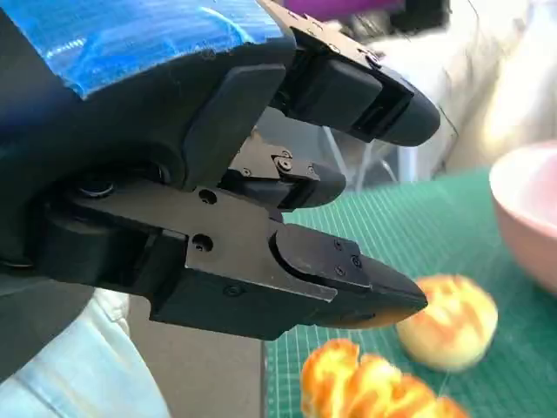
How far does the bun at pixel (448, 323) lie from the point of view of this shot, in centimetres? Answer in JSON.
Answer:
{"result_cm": 24.9}
